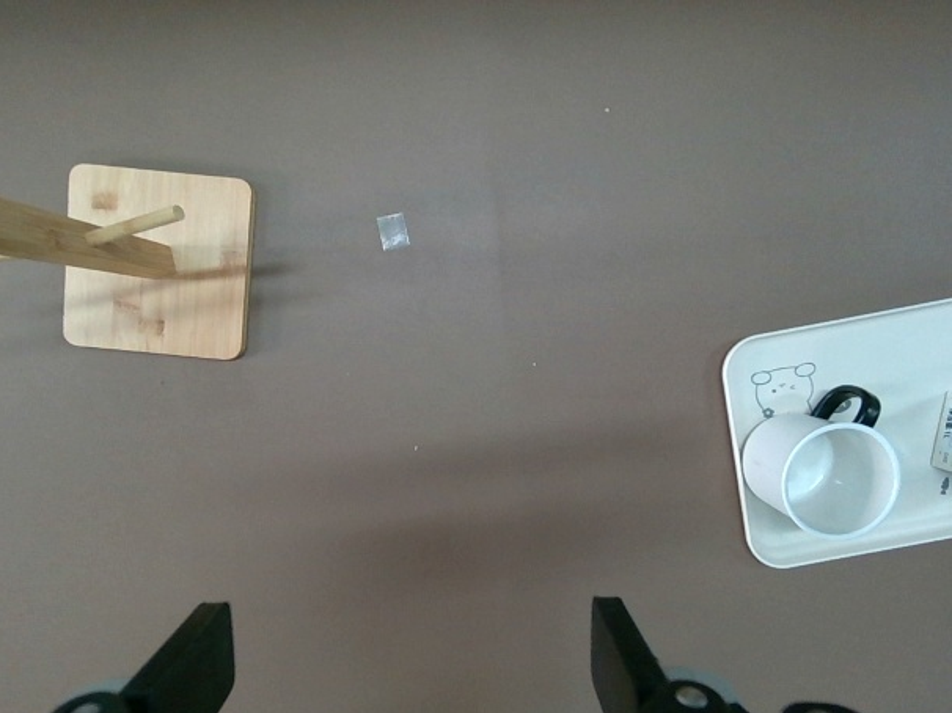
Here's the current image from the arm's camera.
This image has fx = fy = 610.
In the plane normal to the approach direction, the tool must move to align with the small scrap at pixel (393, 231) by 4.4 centimetres to the left and 16.4 centimetres up.
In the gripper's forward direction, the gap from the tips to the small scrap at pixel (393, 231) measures 39.1 centimetres.
